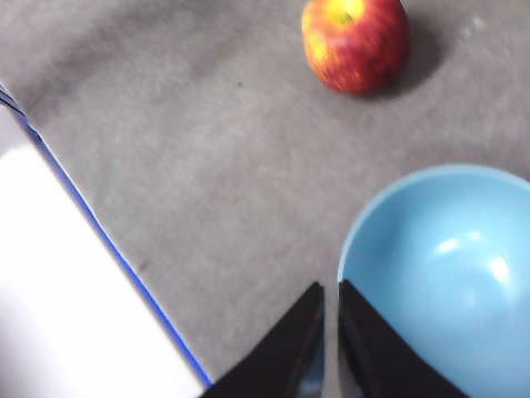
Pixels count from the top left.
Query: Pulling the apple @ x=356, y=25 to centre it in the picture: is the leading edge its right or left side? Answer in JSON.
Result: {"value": "left"}
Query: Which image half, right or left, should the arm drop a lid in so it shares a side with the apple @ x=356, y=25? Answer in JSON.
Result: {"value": "right"}
